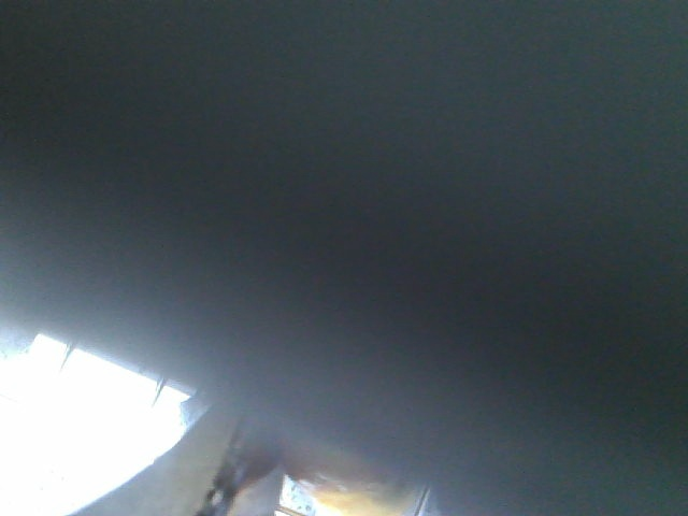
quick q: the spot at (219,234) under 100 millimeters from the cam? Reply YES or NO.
NO.
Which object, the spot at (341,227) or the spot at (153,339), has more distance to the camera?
spot at (341,227)
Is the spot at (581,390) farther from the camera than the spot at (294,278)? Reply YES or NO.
NO.
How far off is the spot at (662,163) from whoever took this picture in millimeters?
148
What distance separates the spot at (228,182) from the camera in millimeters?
165
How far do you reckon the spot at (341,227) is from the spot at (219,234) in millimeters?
37
